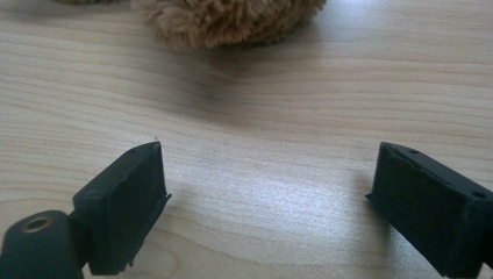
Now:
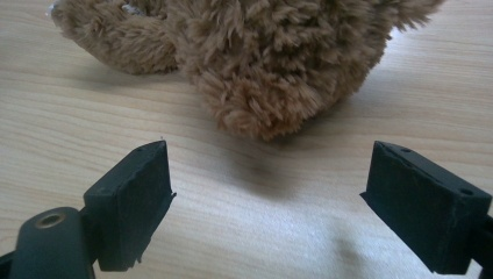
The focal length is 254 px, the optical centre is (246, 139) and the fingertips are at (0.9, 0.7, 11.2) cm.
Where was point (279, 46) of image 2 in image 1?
out of view
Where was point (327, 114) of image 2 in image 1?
[289, 40]
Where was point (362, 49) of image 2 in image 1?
out of view
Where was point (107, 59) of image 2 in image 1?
out of view
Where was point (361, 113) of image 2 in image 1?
[326, 37]
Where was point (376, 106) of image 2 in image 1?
[342, 30]
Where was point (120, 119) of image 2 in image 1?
[54, 52]
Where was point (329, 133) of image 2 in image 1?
[291, 58]
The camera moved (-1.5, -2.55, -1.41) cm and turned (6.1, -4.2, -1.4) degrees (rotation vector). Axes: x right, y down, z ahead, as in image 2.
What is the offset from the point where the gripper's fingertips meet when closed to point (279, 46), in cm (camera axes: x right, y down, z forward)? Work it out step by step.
In image 1: out of view, so can't triangulate
Estimated depth ≈ 10.0 cm
Right of the camera = (x - centre x) * depth / focal length = (279 - 246) * 10.0 / 254 = 1.3 cm
Down from the camera = (y - centre y) * depth / focal length = (46 - 139) * 10.0 / 254 = -3.7 cm
From the fingertips = (right, down, depth) - fingertips = (1.3, -3.7, 10.0) - (0.9, 0.7, 11.2) = (0.4, -4.4, -1.2) cm
Is that point where the fingertips would close? no
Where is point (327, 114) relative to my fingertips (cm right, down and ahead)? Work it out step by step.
In image 1: (289, 40)
Lens distortion: small
Corrected for the turn = (289, 40) rotated by (-6.1, 4.2, 1.4) degrees = (309, 70)
Shift in y = 70 - 114 = -44 px
Pixels from centre = 70 - 139 = -69 px
Depth = (focal length * move down - pixels from centre * move ahead) / shift = (254 * (-2.55) - (-69) * (-1.41)) / (-44) = (-647.7 - 97.29) / (-44) = -744.99 / (-44) = 16.9 cm
Right of the camera = (x - centre x) * depth / focal length = (327 - 246) * 16.9 / 254 = 5.4 cm
Down from the camera = (y - centre y) * depth / focal length = (114 - 139) * 16.9 / 254 = -1.7 cm
From the fingertips = (right, down, depth) - fingertips = (5.4, -1.7, 16.9) - (0.9, 0.7, 11.2) = (4.5, -2.4, 5.7) cm
Is that point where the fingertips would close? no
